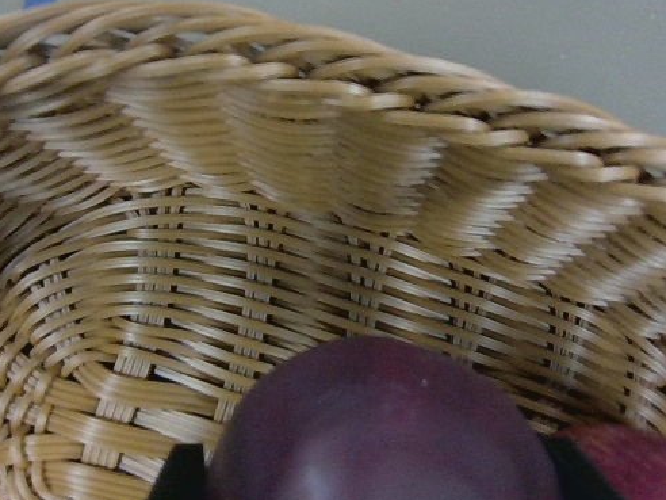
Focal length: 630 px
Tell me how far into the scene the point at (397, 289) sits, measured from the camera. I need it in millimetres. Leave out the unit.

194

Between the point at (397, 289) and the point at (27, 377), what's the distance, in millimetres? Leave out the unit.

115

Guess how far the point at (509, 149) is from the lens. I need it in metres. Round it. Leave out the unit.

0.14

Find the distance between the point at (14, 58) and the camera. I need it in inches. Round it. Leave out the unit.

5

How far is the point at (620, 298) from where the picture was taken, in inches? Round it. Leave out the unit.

7

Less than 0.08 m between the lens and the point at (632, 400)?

No

